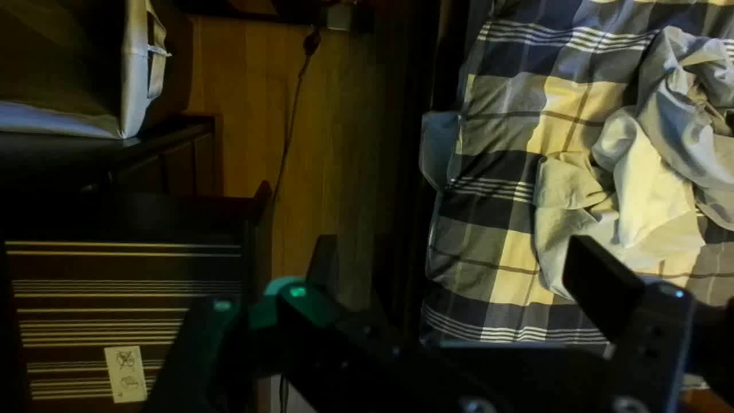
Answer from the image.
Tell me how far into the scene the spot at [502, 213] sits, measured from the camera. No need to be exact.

Around 34 inches

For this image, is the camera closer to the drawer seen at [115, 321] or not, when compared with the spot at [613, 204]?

Yes

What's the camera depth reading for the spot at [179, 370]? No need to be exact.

Around 3 inches

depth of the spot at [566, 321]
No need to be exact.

Around 36 inches

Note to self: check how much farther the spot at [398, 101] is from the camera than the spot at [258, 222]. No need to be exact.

Around 32 inches

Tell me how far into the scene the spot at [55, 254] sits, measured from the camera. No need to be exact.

Around 23 inches

